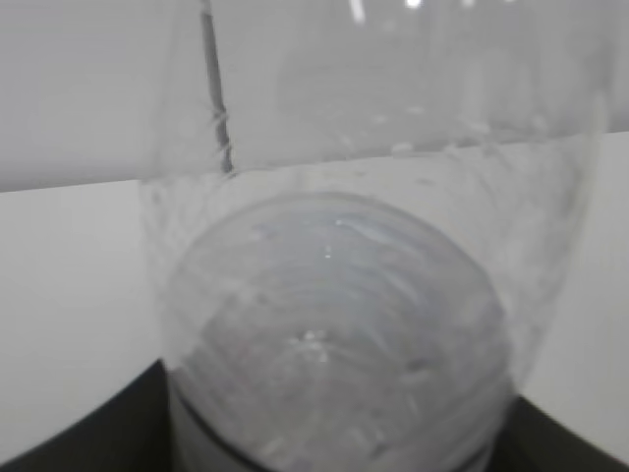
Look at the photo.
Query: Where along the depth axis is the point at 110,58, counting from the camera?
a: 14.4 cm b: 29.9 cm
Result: b
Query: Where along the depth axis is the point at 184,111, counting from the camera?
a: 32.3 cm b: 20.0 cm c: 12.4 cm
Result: a
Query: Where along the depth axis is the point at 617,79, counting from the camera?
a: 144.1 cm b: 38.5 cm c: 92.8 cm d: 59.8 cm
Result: b
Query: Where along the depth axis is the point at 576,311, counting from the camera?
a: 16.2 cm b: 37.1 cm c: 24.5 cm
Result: c
